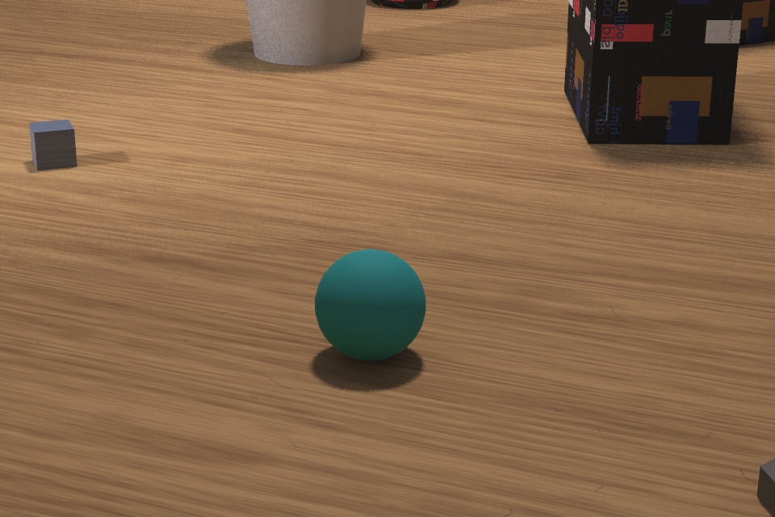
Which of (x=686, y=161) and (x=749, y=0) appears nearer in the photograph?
(x=686, y=161)

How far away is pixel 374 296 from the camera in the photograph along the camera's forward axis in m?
0.390

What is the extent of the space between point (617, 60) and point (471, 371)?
0.832 ft

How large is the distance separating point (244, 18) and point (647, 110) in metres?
0.356

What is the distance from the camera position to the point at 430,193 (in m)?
0.557

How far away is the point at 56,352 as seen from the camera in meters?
0.413

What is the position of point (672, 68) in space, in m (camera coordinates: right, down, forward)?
(0.126, -0.084, 0.612)

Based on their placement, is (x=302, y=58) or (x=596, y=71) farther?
(x=302, y=58)

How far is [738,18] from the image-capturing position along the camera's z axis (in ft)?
1.981

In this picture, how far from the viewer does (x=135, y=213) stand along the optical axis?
0.532 metres

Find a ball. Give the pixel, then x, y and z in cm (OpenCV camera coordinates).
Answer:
[370, 304], at (-0.5, 1.3, 39.0)

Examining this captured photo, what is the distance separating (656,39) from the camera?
1.993 feet

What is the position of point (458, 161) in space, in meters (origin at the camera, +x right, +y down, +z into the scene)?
(0.031, -0.042, 0.599)

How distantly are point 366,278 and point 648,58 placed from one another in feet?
0.876

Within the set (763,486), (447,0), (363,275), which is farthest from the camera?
(447,0)

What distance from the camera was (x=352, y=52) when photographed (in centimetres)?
78.2

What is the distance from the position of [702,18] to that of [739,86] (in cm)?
13.4

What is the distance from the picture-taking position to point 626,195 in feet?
1.826
